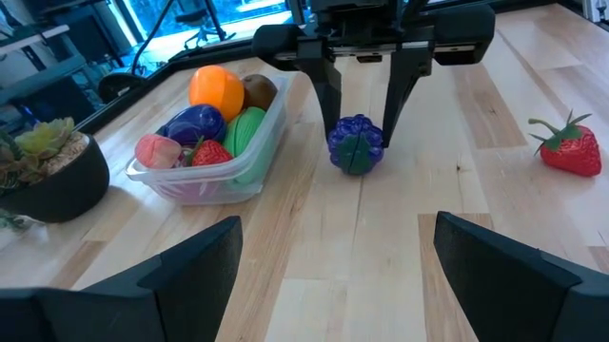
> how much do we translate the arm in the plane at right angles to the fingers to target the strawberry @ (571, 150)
Aligning the claw with the strawberry @ (571, 150) in the gripper frame takes 16.7 cm to the right and 0.1 cm up.
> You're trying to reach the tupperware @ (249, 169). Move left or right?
The tupperware @ (249, 169) is positioned to the gripper's left.
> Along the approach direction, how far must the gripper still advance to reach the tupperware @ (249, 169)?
Along where the gripper points, the separation between its tips and the tupperware @ (249, 169) is 14.6 cm.
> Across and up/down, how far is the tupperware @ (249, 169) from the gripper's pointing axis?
In the gripper's own frame, pointing the fingers straight at the tupperware @ (249, 169) calls for a shift of 5.9 cm to the left and 2.9 cm down.
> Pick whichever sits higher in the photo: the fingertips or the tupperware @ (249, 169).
The tupperware @ (249, 169) is higher in the photo.
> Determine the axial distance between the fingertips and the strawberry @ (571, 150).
Counting only the direction the gripper points, the strawberry @ (571, 150) is ahead of the jaw tips by 10.2 cm.
